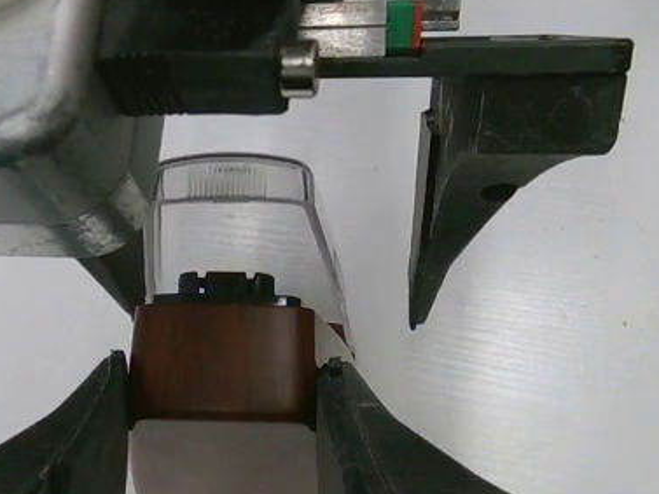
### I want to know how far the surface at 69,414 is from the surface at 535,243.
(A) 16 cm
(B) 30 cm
B

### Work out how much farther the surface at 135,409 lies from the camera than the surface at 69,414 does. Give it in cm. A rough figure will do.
3 cm

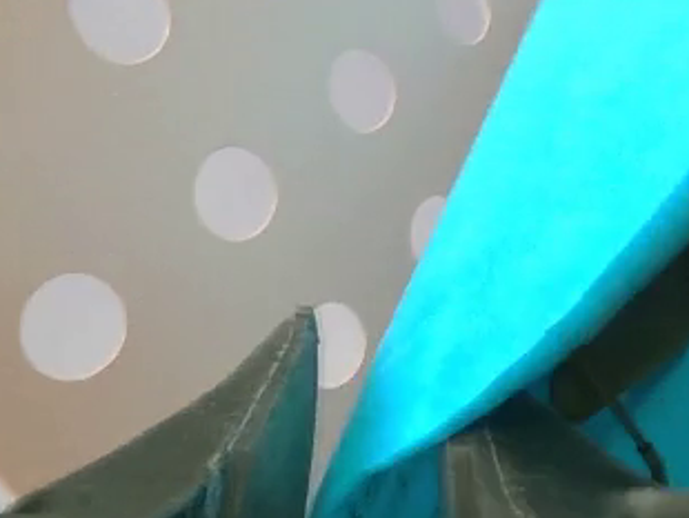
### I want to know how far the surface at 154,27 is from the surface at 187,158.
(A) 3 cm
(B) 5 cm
A

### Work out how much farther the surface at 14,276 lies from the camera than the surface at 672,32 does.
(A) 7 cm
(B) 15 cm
A

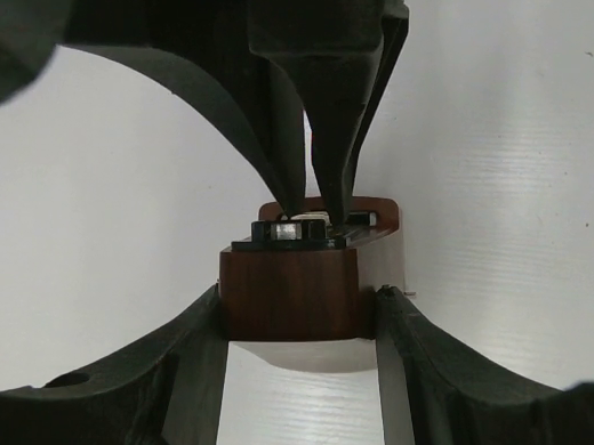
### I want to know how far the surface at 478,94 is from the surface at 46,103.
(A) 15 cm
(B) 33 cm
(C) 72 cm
B

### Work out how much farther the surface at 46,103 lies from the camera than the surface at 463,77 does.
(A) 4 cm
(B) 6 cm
B

